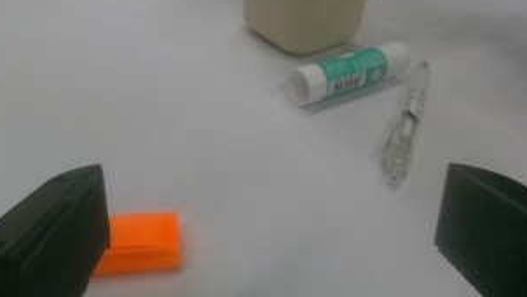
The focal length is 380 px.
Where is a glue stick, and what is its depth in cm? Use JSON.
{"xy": [332, 77], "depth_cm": 24.8}
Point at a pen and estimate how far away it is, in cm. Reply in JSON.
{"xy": [398, 147], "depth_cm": 22.2}
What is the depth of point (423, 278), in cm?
17.1
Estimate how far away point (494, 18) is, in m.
0.398
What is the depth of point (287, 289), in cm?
16.2
